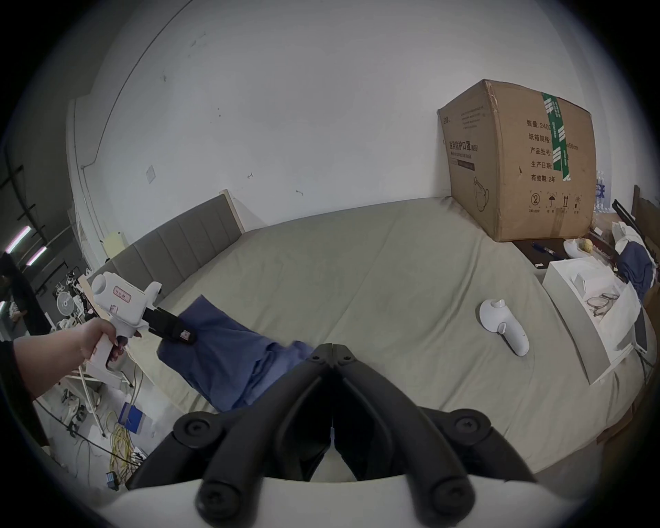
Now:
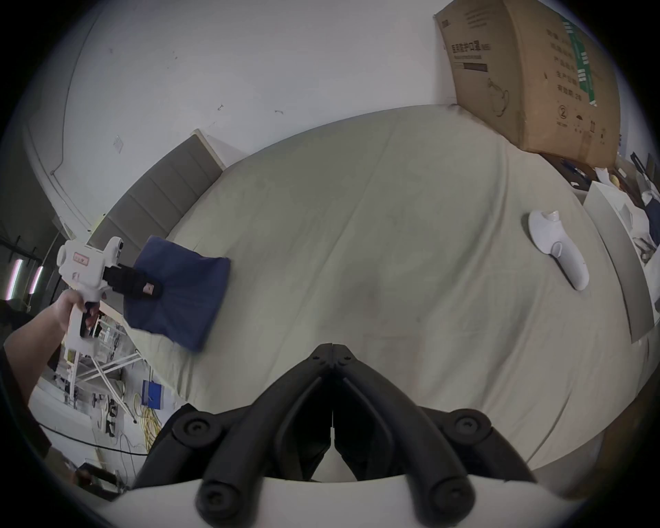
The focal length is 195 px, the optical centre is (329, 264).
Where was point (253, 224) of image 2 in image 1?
[272, 297]
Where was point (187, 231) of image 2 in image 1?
[208, 284]
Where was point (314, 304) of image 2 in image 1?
hidden
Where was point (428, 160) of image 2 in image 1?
[413, 260]
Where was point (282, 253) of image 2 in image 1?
[295, 325]
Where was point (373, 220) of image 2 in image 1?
[364, 309]
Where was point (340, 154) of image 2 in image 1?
[346, 247]
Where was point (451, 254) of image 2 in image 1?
[414, 336]
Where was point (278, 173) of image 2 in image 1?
[294, 253]
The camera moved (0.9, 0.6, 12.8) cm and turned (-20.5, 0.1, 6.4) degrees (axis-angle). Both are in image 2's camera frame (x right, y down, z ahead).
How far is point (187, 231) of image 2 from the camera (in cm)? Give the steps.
In image 1: (208, 284)
Lens distortion: too large to triangulate
Depth ≈ 65.4 cm
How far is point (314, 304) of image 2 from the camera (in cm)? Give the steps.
In image 1: hidden, so can't triangulate
Depth ≈ 24.0 cm
